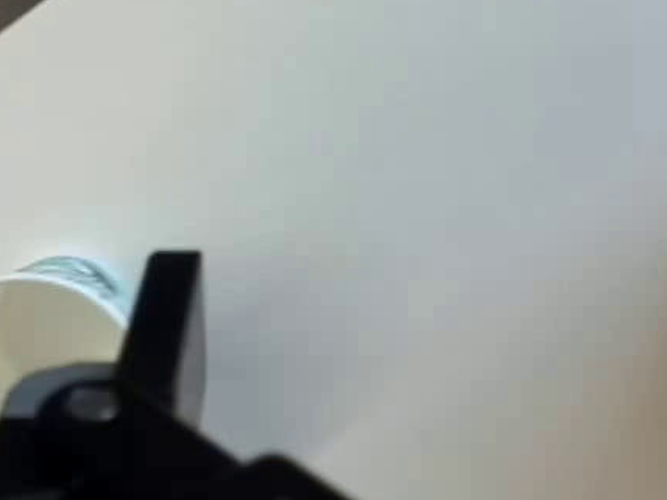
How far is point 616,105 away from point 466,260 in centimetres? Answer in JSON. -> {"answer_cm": 10}
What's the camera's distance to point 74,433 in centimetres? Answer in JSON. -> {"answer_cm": 11}
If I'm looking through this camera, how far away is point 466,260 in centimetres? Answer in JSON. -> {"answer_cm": 53}
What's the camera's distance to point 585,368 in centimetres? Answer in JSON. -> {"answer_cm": 55}
